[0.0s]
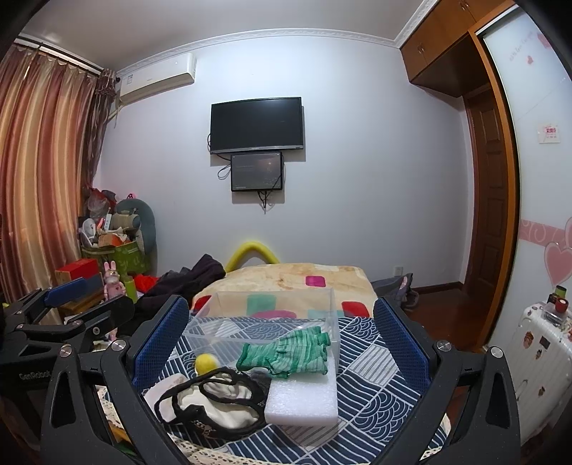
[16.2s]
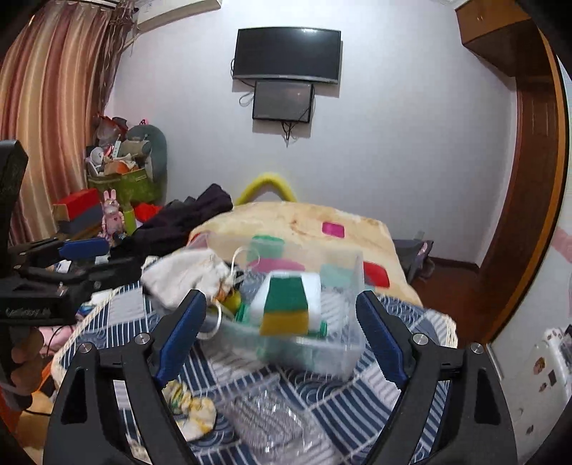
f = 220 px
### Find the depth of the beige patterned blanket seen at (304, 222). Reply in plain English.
About 81.2 centimeters.

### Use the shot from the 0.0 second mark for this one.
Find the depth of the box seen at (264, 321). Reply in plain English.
Around 46.2 centimeters.

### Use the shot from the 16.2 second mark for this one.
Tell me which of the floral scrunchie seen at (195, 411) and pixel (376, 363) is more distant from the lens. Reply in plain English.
Pixel (376, 363), it's more distant.

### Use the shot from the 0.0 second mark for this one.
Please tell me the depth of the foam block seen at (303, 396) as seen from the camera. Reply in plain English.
It's about 19.7 centimeters away.

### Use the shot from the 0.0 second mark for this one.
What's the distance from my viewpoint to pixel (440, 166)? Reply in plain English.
Looks like 155.5 centimeters.

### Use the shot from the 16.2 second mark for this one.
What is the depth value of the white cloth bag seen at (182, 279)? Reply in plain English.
Maybe 22.3 centimeters.

